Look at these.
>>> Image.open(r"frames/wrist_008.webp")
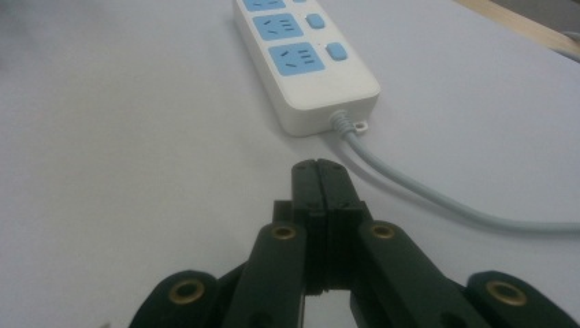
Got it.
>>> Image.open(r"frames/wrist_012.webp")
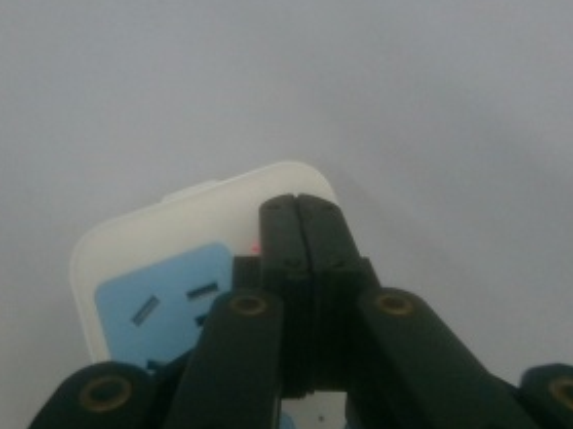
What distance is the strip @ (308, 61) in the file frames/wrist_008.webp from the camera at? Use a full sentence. The distance between the lens and the strip @ (308, 61) in the file frames/wrist_008.webp is 8.5 inches.
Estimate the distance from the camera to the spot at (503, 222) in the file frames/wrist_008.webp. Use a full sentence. From where the picture was taken, the spot at (503, 222) in the file frames/wrist_008.webp is about 7.1 inches away.
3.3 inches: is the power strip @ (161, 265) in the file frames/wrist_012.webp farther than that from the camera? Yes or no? Yes
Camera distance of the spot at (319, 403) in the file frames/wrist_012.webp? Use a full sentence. The picture puts the spot at (319, 403) in the file frames/wrist_012.webp at a depth of 3.3 inches.
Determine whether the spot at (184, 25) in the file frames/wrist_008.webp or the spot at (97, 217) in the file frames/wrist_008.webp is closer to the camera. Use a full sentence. Of the spot at (97, 217) in the file frames/wrist_008.webp and the spot at (184, 25) in the file frames/wrist_008.webp, the one nearer the lens is the spot at (97, 217) in the file frames/wrist_008.webp.
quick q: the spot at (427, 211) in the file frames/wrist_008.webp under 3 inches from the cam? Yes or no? No
